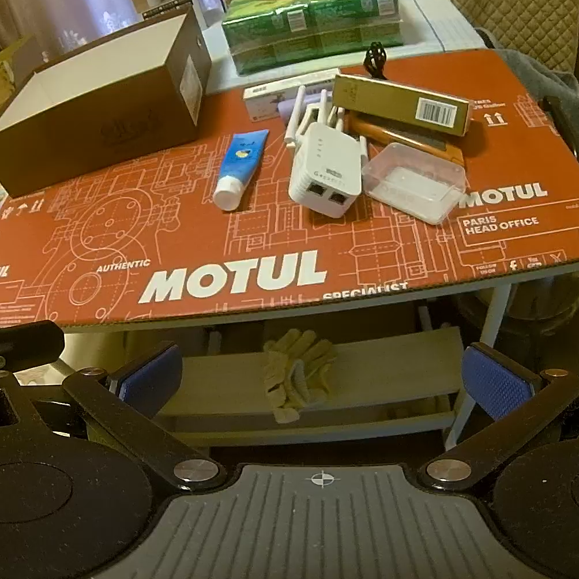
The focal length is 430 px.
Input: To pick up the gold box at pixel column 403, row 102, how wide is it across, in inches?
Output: About 1.6in, judging by the image.
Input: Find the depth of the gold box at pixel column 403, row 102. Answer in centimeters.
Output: About 41.5cm from the camera.
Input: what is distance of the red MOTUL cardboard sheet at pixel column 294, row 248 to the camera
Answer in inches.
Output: The red MOTUL cardboard sheet at pixel column 294, row 248 sits about 15.2in away.
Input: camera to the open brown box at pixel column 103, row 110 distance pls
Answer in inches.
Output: Estimated at 19.1in.
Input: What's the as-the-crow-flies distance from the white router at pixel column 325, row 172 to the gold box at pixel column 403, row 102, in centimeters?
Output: My estimate is 12.0cm.
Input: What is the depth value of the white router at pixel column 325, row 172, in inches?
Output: Estimated at 14.7in.
